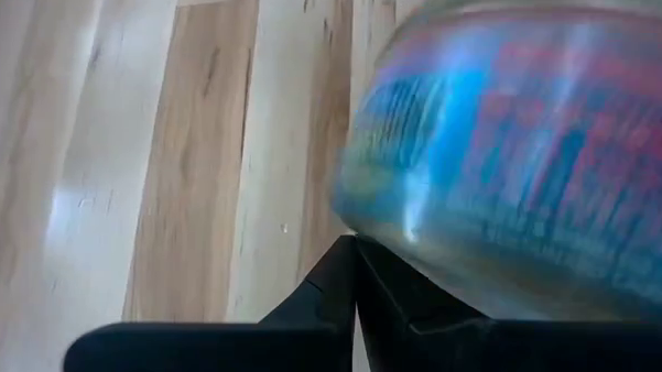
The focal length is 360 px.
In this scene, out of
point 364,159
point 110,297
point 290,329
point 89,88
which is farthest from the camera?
point 89,88

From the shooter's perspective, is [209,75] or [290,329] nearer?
[290,329]

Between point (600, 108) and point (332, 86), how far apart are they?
0.092 meters

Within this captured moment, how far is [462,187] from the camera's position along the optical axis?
0.090m

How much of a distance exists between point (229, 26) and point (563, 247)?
6.18 inches

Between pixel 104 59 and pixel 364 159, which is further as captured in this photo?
pixel 104 59

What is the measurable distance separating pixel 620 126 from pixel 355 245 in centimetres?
6.9

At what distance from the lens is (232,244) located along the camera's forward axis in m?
0.138

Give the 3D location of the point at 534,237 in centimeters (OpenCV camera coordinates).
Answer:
(4.8, 1.2, 8.4)

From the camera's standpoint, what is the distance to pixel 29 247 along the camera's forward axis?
15.3 cm

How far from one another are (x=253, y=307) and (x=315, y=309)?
77mm

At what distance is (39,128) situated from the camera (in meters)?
0.168

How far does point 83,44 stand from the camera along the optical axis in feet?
0.583

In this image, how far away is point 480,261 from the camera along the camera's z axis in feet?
0.296

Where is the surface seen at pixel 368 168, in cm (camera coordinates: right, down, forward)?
(1.1, -0.5, 10.4)

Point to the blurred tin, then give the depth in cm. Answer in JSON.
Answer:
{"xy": [521, 154], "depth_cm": 8.6}

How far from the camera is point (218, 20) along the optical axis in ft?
0.547

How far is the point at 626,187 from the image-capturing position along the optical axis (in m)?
0.079
